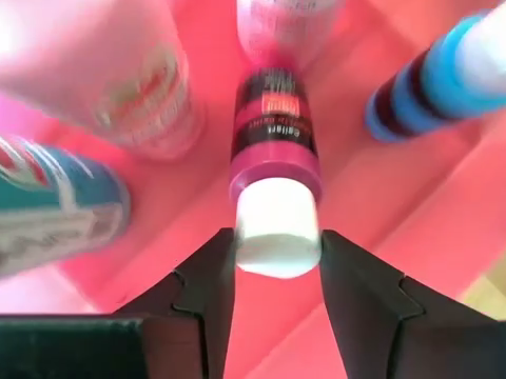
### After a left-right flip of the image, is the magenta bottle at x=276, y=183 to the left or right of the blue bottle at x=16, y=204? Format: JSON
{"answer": "left"}

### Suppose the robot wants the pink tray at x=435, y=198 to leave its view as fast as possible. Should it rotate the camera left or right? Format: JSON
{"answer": "left"}

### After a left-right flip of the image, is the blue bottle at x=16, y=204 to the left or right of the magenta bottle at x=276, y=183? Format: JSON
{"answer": "right"}

